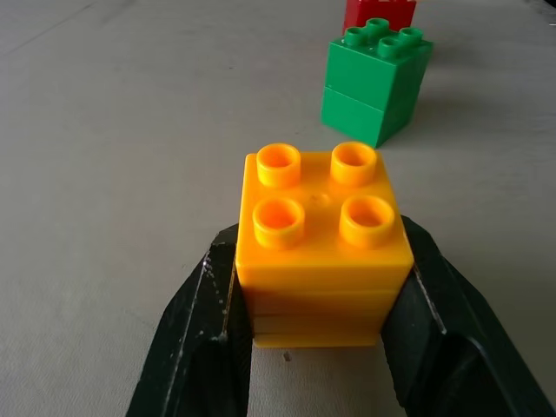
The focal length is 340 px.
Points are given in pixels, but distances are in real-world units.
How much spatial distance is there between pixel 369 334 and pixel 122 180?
0.346ft

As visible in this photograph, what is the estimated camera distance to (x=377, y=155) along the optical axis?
8.2cm

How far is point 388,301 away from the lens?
0.236 ft

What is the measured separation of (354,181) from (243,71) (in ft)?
0.469

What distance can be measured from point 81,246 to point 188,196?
3.9 centimetres

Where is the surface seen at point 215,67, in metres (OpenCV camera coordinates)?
(-0.036, -0.082, 0.197)

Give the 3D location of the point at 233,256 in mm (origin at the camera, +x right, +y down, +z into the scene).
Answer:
(-9, 10, 73)

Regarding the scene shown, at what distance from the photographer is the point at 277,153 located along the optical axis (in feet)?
0.255

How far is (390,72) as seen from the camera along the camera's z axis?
12.6 centimetres

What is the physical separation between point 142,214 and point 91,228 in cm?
1.7

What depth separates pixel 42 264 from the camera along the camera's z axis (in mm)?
108

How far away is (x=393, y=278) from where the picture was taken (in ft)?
0.217

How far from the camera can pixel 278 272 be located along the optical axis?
0.209 feet

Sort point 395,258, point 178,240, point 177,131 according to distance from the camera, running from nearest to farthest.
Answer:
point 395,258 → point 178,240 → point 177,131

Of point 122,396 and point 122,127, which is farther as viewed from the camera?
point 122,127

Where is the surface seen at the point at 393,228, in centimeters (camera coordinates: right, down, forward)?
(2.3, 0.4, 6.8)

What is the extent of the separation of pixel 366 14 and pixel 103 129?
14.3 centimetres

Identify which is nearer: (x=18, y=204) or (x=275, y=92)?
(x=18, y=204)

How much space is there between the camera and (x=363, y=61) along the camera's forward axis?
130mm

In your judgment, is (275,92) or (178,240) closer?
(178,240)

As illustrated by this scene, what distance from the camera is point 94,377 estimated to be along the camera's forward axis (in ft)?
0.279

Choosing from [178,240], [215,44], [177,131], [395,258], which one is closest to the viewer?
[395,258]

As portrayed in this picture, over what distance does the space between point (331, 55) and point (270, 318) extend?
0.109 meters
